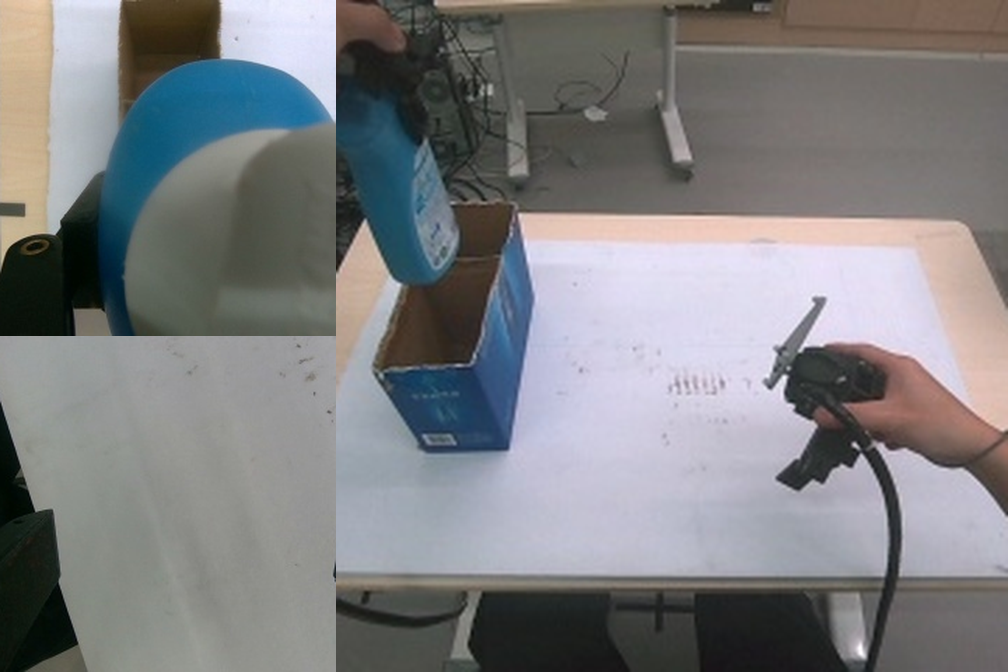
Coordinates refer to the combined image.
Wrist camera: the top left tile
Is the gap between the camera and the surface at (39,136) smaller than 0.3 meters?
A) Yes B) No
B)

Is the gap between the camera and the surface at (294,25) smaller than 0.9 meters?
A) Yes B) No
A)

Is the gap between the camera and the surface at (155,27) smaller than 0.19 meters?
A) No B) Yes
A)

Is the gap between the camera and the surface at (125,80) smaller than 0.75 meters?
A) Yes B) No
A)

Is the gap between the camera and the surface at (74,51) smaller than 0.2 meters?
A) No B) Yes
A)

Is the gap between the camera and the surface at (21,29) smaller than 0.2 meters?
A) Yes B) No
B)

